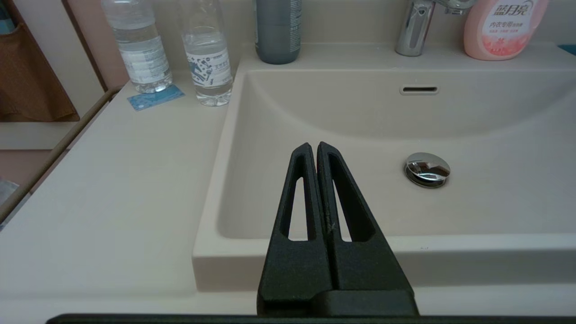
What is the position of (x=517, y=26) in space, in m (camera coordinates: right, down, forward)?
(0.360, -0.220, 0.451)

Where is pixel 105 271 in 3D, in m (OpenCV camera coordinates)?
(-0.169, 0.097, 0.269)

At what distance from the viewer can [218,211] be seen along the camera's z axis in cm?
23.9

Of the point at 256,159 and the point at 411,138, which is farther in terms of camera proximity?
the point at 411,138

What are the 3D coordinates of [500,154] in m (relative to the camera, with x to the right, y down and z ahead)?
(0.349, -0.021, 0.476)

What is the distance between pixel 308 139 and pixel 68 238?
0.346m

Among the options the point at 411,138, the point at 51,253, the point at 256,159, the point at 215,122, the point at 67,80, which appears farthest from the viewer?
the point at 67,80

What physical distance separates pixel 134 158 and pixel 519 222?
1.679 feet

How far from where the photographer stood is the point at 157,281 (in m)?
0.263

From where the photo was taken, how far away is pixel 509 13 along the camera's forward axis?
0.439m

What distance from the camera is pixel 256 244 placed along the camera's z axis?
0.220 m

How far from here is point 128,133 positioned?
16.46 inches

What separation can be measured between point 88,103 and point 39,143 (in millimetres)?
167

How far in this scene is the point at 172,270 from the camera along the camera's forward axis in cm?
27.0

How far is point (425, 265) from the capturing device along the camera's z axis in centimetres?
22.6

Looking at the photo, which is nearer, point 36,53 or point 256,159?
point 256,159

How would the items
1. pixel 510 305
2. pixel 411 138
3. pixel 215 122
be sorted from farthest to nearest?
pixel 411 138, pixel 215 122, pixel 510 305

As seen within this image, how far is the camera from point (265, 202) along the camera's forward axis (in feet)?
1.149

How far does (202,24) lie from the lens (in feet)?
1.320

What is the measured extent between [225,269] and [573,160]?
1.777 ft

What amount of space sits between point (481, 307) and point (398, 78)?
34.7cm

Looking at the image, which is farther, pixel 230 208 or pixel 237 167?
pixel 237 167

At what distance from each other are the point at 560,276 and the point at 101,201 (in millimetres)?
449
